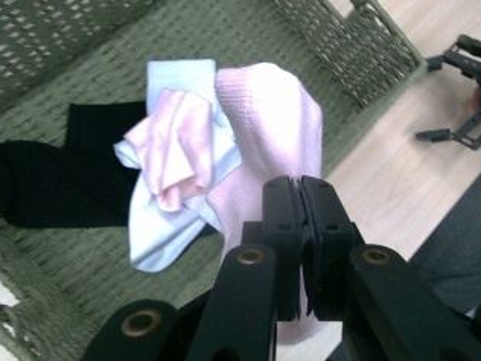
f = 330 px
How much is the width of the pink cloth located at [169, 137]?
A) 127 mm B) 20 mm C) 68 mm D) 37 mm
C)
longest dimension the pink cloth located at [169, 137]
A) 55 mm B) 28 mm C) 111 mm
C)
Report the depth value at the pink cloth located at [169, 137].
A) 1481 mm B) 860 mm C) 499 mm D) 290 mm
D)
